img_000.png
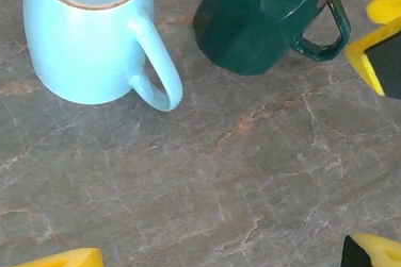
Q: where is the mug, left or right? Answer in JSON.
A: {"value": "left"}
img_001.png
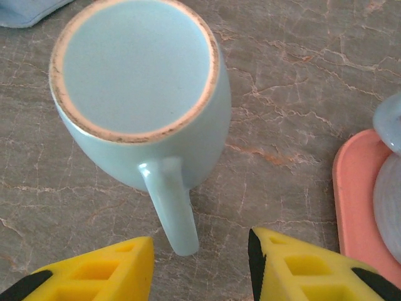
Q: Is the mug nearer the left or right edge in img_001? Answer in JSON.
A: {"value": "right"}
